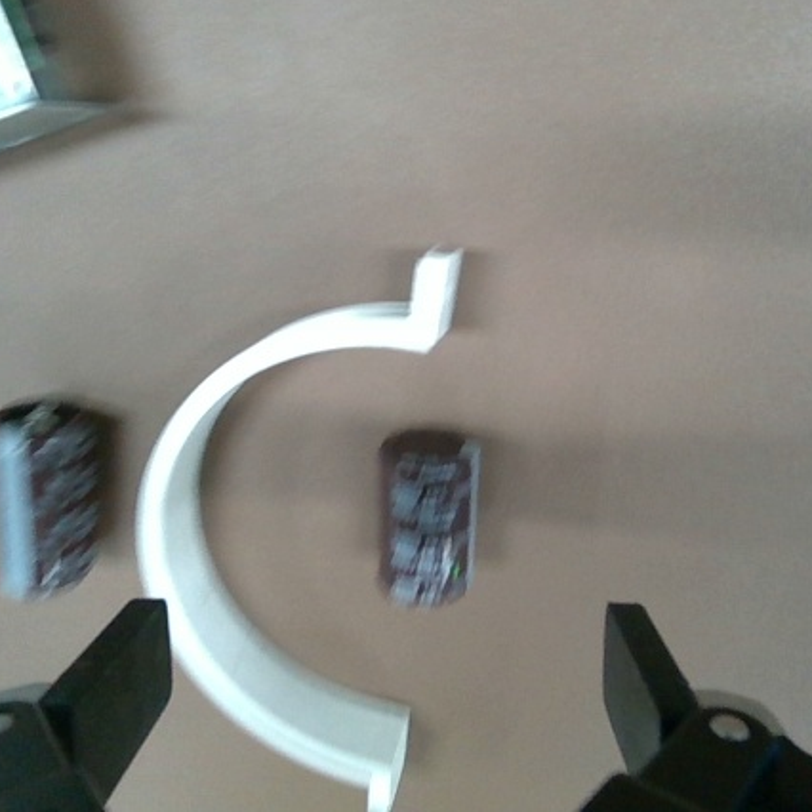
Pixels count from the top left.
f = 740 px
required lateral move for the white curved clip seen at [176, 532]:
Left
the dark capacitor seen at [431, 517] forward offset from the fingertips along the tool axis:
6.0cm
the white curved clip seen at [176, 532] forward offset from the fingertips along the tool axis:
8.4cm
